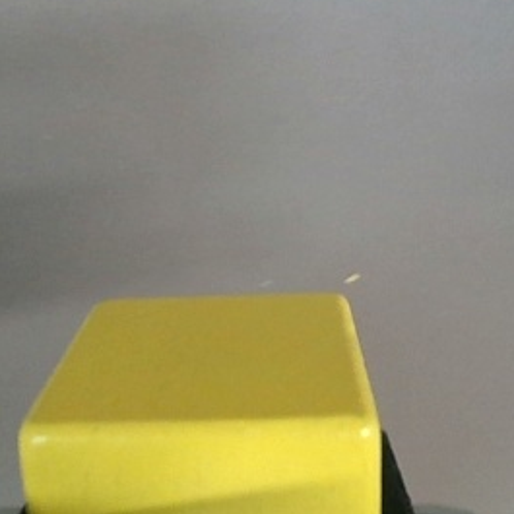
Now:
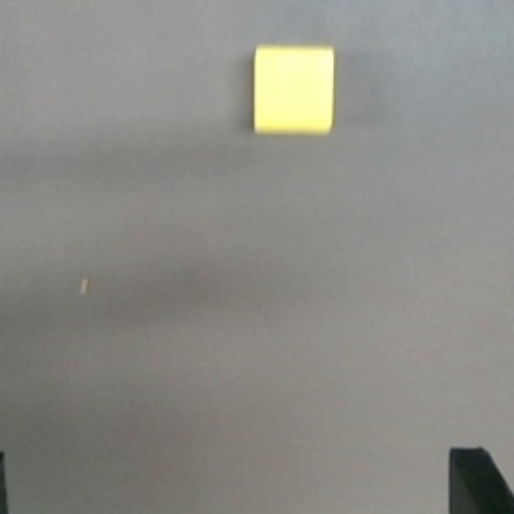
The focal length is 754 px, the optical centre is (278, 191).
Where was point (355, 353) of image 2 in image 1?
out of view
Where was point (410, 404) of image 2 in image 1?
out of view
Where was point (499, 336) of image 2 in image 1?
out of view
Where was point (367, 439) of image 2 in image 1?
out of view
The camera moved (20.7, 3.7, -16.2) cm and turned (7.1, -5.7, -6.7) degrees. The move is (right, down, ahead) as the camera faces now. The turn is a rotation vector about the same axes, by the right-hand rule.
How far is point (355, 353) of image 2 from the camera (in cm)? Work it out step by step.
Match in image 1: out of view, so can't triangulate
Estimated depth ≈ 54.7 cm
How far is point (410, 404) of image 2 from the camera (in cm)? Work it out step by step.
Match in image 1: out of view, so can't triangulate
Estimated depth ≈ 55.3 cm
